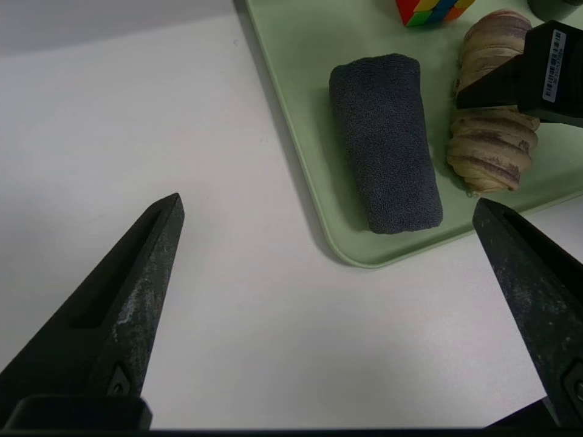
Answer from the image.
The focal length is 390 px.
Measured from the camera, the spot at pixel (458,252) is 0.312 m away.
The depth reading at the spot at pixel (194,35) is 0.303 m.
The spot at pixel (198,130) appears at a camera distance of 0.291 m.
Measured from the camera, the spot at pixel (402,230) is 0.267 m away.
